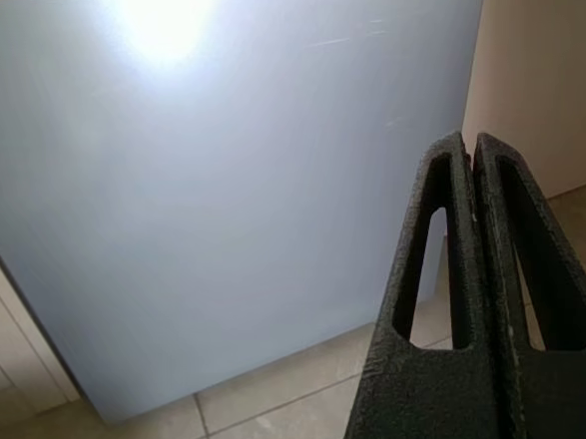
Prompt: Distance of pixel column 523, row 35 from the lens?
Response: 93.7 cm

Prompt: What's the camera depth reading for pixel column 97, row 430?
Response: 118.5 cm

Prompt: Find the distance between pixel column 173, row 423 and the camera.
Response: 116.8 cm

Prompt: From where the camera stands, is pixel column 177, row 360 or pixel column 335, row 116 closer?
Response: pixel column 335, row 116

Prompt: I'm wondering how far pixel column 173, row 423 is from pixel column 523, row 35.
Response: 85.9 cm

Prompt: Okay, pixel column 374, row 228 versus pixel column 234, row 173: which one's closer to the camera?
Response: pixel column 234, row 173

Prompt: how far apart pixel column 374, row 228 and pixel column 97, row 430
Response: 58.3 cm

